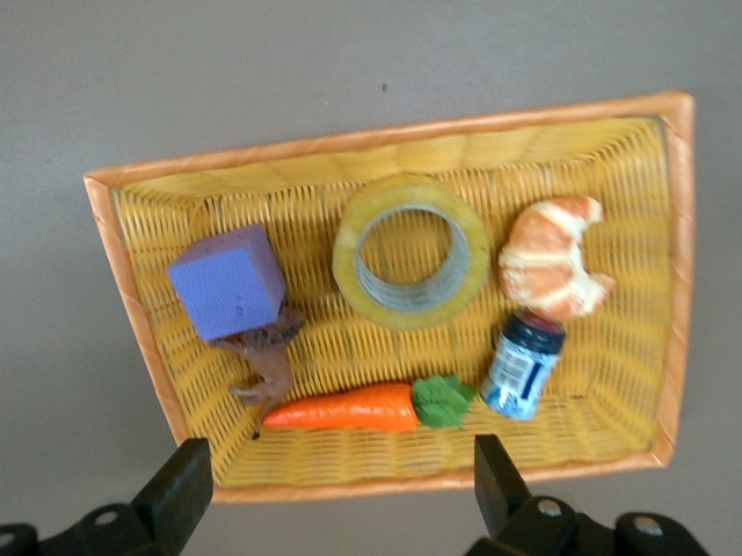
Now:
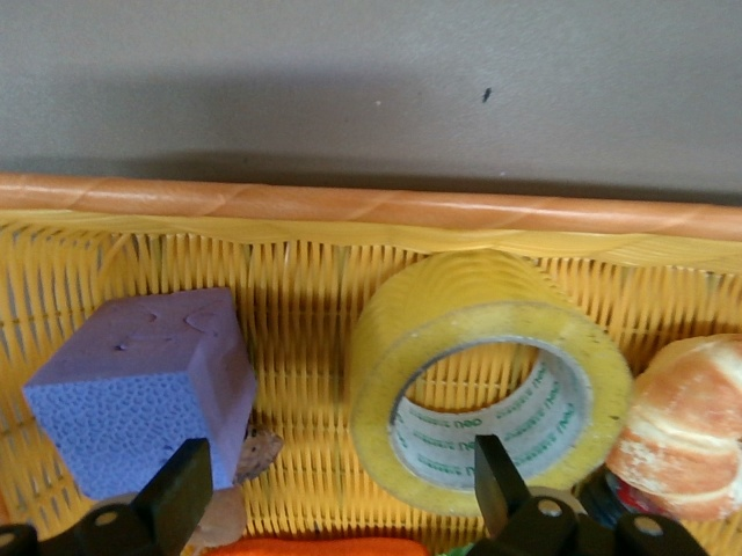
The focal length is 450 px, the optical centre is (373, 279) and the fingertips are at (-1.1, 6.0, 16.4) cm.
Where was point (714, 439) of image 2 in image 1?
[548, 255]
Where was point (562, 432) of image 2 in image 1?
[460, 267]
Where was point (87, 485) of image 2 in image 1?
[200, 329]
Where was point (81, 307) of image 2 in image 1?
[181, 245]
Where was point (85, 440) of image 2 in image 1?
[198, 298]
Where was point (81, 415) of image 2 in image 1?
[195, 281]
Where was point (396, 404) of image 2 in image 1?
[357, 257]
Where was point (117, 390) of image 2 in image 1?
[212, 263]
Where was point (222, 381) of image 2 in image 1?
[263, 264]
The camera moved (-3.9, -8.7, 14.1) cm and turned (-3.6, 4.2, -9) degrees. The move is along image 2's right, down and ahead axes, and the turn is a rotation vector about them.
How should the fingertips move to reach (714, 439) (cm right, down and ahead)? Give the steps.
Same point in image 1: (548, 255)
Lens distortion: small
Corrected for the turn = (548, 255) rotated by (3.6, -4.2, 9) degrees = (515, 252)
Disparity in x = 515 − 714 = -199 px
Pixels from centre = 515 − 373 = 142 px
Depth = (focal length × move right − pixels from centre × move ahead) / disparity = (450 × (-3.9) − 142 × 14.1) / (-199) = (-1755 − 2002.2) / (-199) = -3757.2 / (-199) = 18.9 cm
Right of the camera ≈ 14.5 cm
Down from the camera ≈ 6.8 cm
From the fingertips = (right, down, depth) − fingertips = (14.5, 6.8, 18.9) − (-1.1, 6.0, 16.4) = (15.6, 0.8, 2.5) cm
Would the fingertips close on that exact spot? no
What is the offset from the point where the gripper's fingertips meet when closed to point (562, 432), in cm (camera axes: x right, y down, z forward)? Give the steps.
Same point in image 1: (460, 267)
Lens distortion: small
Corrected for the turn = (460, 267) rotated by (3.6, -4.2, 9) degrees = (430, 250)
Disparity in y = 250 − 432 = -182 px
Pixels from centre = 250 − 279 = -29 px
Depth = (focal length × move down − pixels from centre × move ahead) / disparity = (450 × (-8.7) − (-29) × 14.1) / (-182) = (-3915 − (-408.9)) / (-182) = -3506.1 / (-182) = 19.3 cm
Right of the camera ≈ 8.2 cm
Down from the camera ≈ 6.6 cm
From the fingertips = (right, down, depth) − fingertips = (8.2, 6.6, 19.3) − (-1.1, 6.0, 16.4) = (9.3, 0.6, 2.9) cm
Would the fingertips close on that exact spot? no
